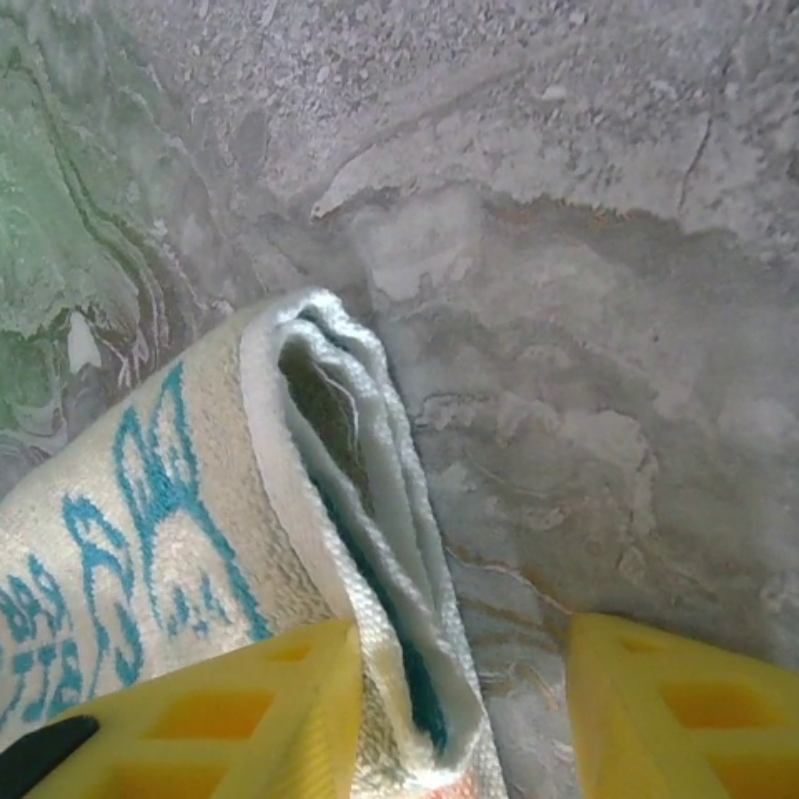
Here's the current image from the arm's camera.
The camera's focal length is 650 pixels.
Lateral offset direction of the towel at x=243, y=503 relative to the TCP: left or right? left
